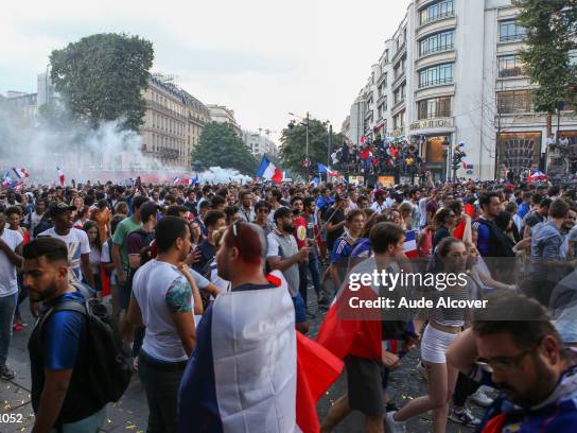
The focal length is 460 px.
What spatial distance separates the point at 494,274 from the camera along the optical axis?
5246 millimetres

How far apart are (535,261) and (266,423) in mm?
4532

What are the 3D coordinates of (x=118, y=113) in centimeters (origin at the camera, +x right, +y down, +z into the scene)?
(-1546, -939, 4178)

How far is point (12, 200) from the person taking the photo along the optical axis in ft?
35.3

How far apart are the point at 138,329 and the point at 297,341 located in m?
3.06

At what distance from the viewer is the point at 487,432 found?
150 cm

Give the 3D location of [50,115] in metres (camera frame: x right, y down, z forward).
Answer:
(-22.91, -9.74, 44.11)

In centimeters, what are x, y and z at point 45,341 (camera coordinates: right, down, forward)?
(-115, 59, 216)

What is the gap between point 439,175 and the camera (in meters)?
46.9

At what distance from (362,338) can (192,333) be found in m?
1.17

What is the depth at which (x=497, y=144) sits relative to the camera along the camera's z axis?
126 feet

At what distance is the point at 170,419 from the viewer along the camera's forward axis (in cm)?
282

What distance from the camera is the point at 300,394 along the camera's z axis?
92.1 inches

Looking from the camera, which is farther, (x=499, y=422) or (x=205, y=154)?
(x=205, y=154)

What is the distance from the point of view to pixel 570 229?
6.10 m

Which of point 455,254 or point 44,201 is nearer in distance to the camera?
point 455,254

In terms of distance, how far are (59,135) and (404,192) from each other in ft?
137

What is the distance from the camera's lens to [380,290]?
3272mm

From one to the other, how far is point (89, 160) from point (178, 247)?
54.0 meters

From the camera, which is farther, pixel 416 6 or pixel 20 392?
pixel 416 6

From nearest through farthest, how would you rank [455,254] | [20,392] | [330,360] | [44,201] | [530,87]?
[330,360] → [455,254] → [20,392] → [44,201] → [530,87]

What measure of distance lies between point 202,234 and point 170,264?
12.2 ft

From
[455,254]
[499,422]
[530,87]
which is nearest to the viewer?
[499,422]
